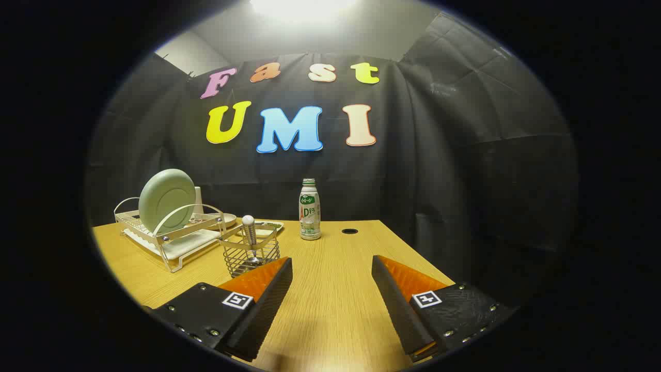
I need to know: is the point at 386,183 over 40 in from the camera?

no

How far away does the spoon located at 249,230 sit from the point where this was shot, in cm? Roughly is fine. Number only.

20

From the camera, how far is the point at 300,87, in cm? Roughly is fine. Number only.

83

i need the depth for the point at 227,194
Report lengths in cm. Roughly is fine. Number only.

79

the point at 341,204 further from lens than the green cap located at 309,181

yes

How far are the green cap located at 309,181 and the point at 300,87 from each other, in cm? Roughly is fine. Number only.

79

